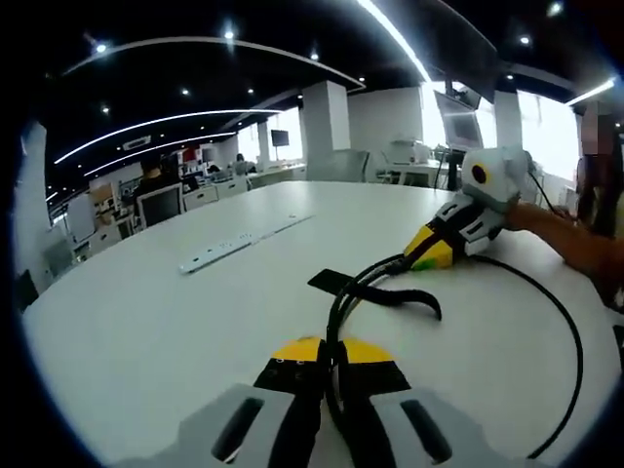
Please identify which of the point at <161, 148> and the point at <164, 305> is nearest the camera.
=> Going with the point at <164, 305>.
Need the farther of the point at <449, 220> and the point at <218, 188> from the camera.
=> The point at <218, 188> is further.
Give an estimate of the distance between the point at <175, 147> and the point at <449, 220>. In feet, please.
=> I'd say 24.5 feet.
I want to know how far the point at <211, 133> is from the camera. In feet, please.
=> 17.1 feet from the camera.
